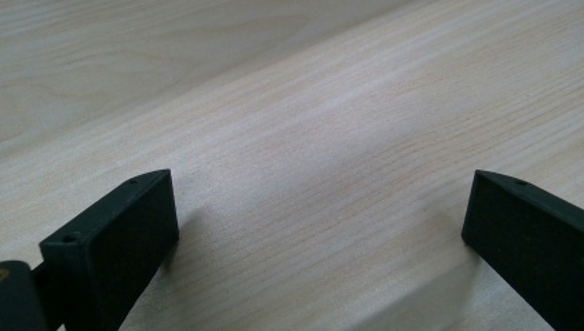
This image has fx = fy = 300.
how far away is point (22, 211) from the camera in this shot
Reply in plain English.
In camera coordinates, point (22, 211) has a depth of 14.1 cm.
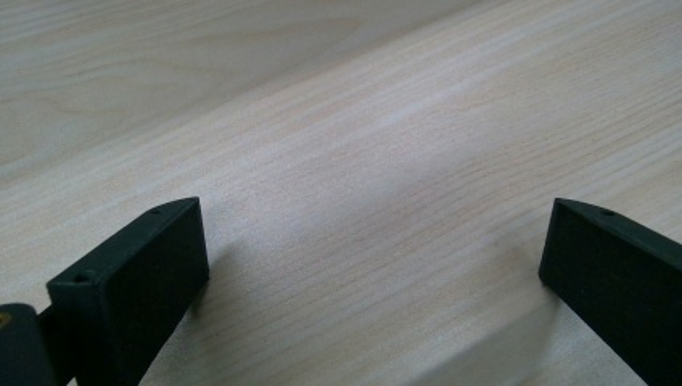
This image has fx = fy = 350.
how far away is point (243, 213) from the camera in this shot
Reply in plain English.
In camera coordinates, point (243, 213) has a depth of 14.6 cm.
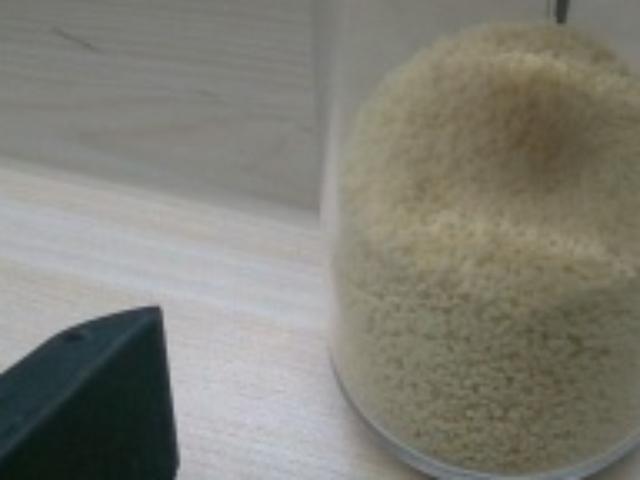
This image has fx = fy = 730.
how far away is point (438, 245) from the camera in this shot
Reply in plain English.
In camera coordinates, point (438, 245) has a depth of 5.9 cm.
